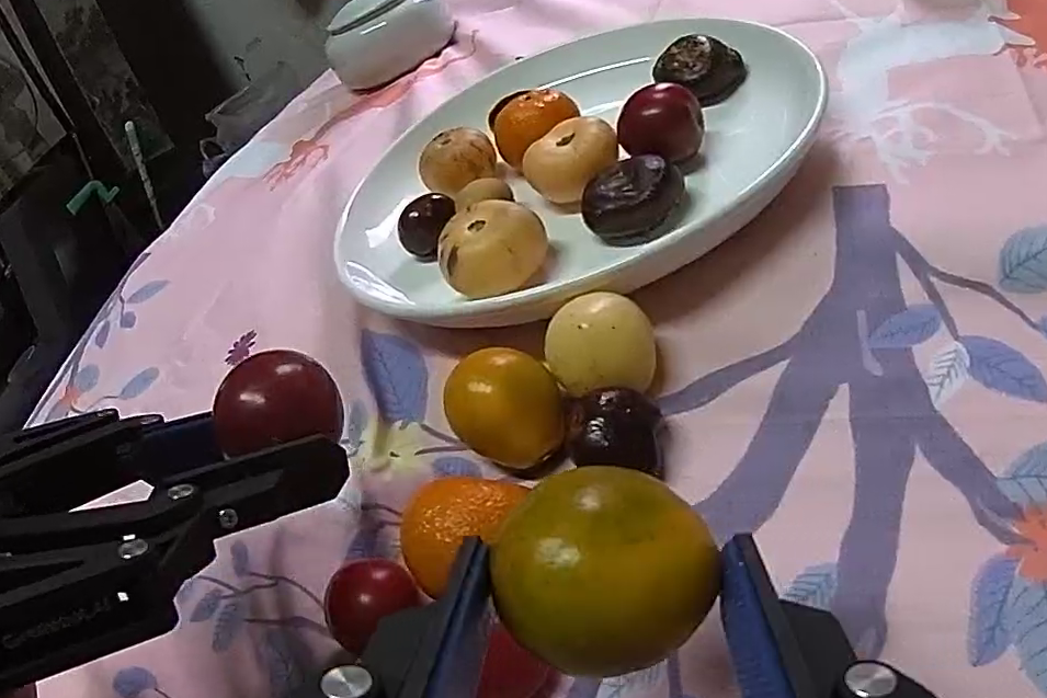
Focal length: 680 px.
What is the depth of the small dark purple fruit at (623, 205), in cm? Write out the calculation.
True span ≈ 4.4 cm
Endpoints: (586, 225), (681, 175)
Span in the image = √((681 − 586)² + (225 − 175)²) = 107 px
Distance from the camera = focal length × true span / span in the image = 680 × 4.4 / 107 = 28.0 cm
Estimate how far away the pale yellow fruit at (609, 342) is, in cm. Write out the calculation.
True span ≈ 3.6 cm
Endpoints: (543, 347), (655, 339)
Span in the image = √((655 − 543)² + (347 − 339)²) = 112 px
Distance from the camera = focal length × true span / span in the image = 680 × 3.6 / 112 = 21.9 cm
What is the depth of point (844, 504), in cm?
17.7
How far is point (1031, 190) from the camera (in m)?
0.221
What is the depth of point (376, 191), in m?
0.359
